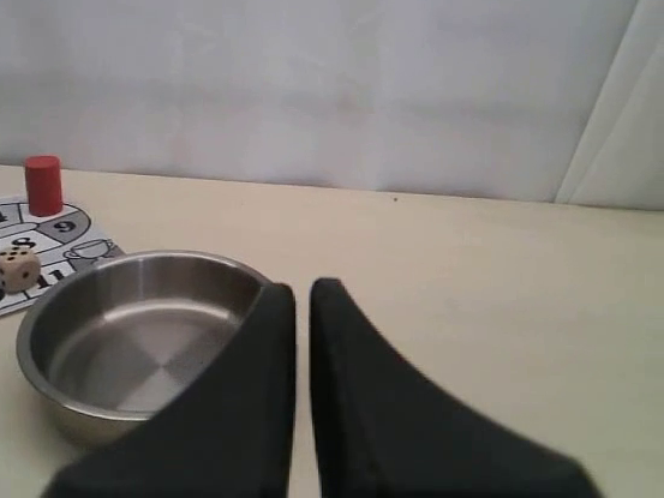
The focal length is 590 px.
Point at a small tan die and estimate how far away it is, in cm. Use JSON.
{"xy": [13, 264], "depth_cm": 48.2}
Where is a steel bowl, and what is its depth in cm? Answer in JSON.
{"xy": [115, 341], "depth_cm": 44.2}
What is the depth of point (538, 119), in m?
0.68
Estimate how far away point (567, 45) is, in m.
0.64
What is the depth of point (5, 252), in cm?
49.5
